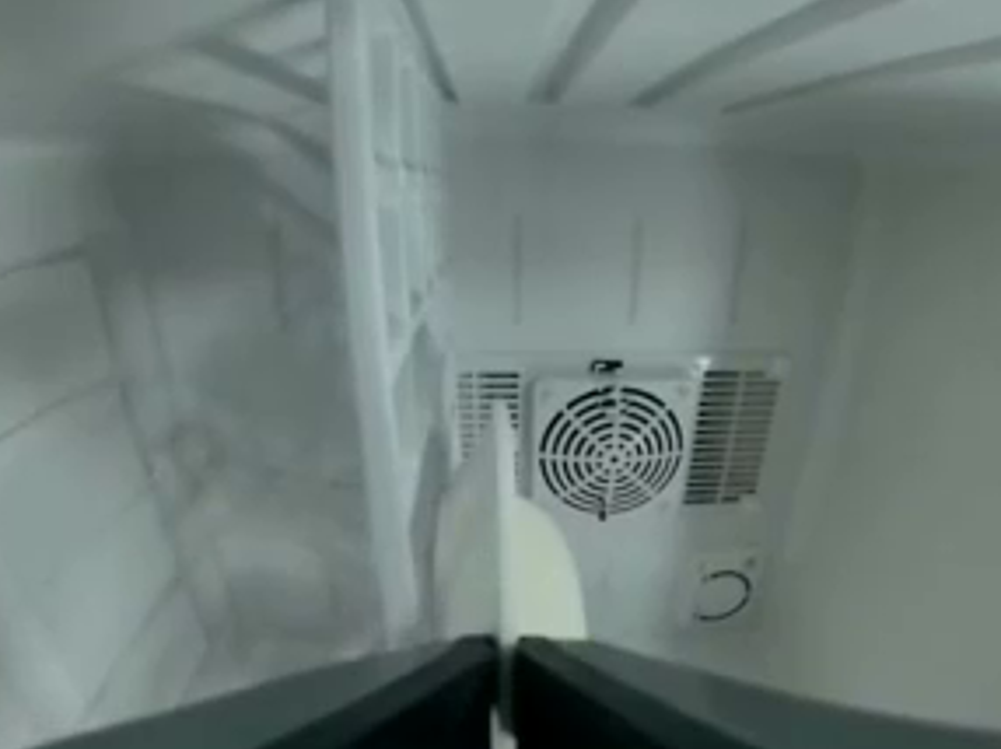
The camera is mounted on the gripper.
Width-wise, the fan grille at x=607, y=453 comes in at 8 centimeters.
